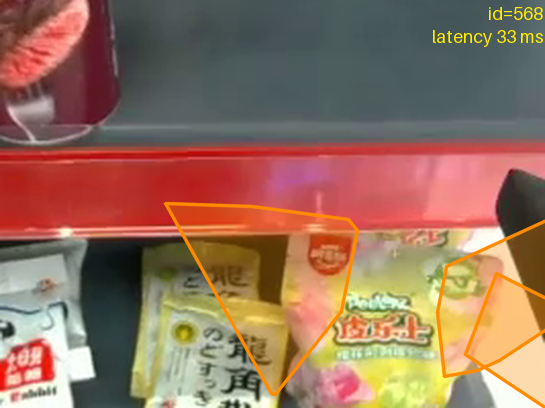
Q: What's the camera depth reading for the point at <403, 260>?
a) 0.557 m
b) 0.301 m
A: a)
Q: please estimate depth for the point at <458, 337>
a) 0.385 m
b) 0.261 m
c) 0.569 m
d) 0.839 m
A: c)
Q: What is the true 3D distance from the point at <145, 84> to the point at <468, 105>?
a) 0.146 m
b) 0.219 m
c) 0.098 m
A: a)
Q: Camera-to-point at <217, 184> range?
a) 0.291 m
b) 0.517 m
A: a)
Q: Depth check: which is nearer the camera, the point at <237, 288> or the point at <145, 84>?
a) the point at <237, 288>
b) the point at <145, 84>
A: b)
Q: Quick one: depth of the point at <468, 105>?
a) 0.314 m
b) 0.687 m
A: a)
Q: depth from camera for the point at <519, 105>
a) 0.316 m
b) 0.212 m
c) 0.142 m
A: a)
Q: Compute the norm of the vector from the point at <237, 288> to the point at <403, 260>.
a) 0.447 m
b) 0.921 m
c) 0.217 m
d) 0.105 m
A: c)
